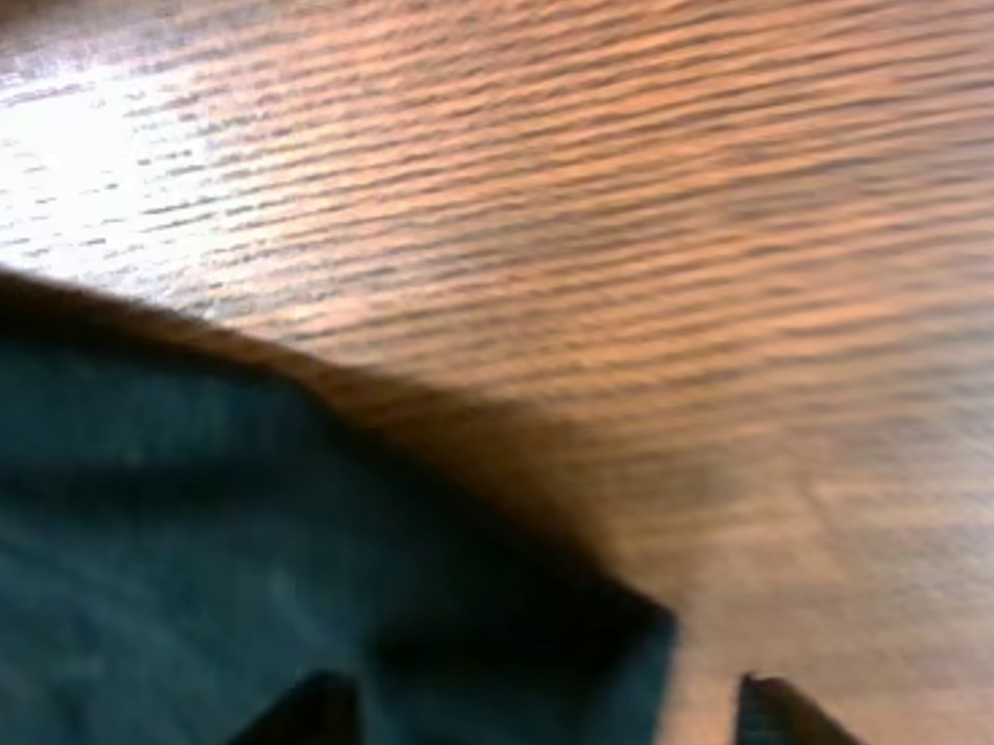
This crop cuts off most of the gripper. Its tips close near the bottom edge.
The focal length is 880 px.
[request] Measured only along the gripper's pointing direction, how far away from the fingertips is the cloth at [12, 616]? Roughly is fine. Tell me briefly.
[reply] I'd say 34 mm.
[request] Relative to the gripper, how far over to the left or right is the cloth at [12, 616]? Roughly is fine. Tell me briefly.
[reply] For the cloth at [12, 616]: 81 mm to the left.
